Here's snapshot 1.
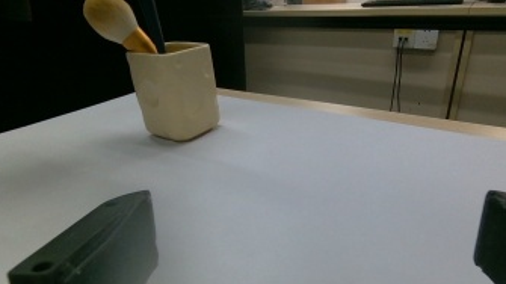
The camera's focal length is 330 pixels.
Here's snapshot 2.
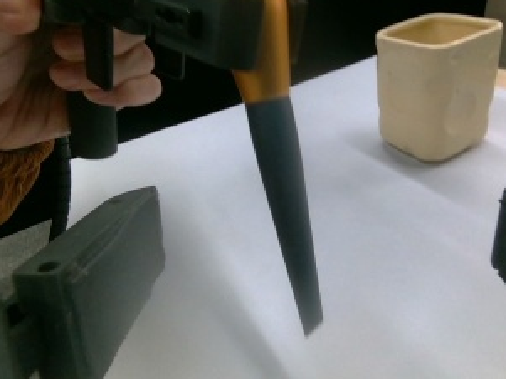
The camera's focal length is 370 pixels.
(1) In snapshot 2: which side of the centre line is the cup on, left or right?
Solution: Right.
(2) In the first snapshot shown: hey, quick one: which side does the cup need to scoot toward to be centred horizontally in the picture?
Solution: Right.
